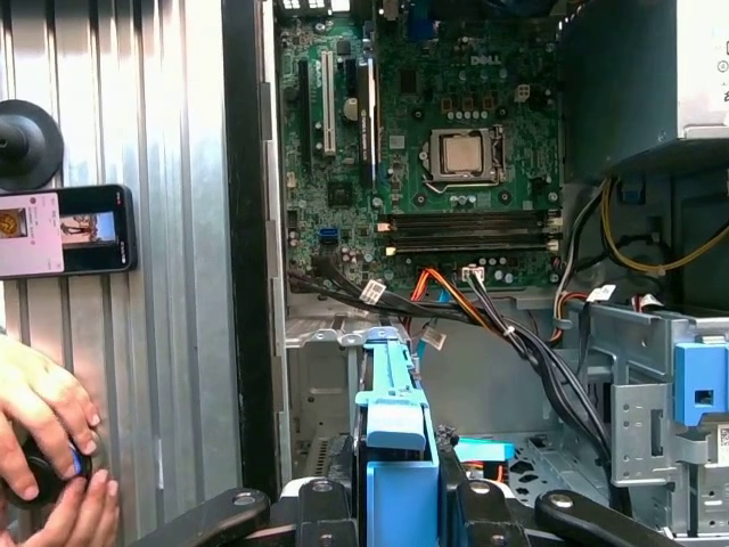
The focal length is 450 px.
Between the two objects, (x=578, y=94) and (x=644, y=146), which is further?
(x=578, y=94)

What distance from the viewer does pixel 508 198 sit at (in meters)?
0.401

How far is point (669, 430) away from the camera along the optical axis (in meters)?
0.262

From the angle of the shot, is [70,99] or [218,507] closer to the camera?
[218,507]

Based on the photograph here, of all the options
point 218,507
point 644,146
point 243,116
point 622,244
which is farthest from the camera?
point 622,244

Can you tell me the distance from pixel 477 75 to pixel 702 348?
0.277m

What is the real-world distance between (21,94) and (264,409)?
396mm

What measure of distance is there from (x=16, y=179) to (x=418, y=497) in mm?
462

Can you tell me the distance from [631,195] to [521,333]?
0.181 metres

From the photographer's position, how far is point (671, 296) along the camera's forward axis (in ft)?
1.306

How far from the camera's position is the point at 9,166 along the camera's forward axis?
0.403 metres

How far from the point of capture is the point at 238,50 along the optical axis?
0.238 metres

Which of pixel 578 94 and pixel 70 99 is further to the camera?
pixel 70 99

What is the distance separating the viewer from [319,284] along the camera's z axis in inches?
14.13

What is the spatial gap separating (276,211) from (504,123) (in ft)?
0.813

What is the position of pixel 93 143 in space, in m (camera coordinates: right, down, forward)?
(-0.251, -0.126, 0.414)

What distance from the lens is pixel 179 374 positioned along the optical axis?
42.4 cm

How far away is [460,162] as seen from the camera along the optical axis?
395 mm

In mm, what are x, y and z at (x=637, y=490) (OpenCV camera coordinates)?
(177, 138, 290)

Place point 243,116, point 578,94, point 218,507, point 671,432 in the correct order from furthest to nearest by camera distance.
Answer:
point 578,94
point 671,432
point 243,116
point 218,507

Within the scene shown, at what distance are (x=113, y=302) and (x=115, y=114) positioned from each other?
0.174 meters

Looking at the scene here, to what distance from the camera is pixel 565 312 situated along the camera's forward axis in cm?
39.0

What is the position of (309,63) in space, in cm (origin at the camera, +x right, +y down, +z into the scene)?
(-4.9, -18.9, 39.4)
